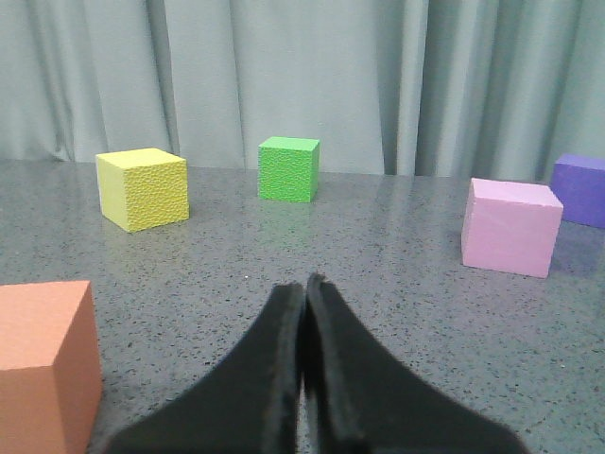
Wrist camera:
How much distance separates the camera from the point at (137, 83), in millimetres?
Approximately 607 mm.
Not the pixel distance, the real one: how far is the point at (316, 329) from the point at (137, 83), in millimetres?
Approximately 585 mm.
Distance of the point at (100, 101) from the lens, in millimetres?
Approximately 616 mm.
Is the separation between the point at (316, 329) and the camera under 200 mm?
Yes.
how far is it the point at (100, 101) to the point at (557, 151)
In millimetres, please.
Approximately 632 mm.
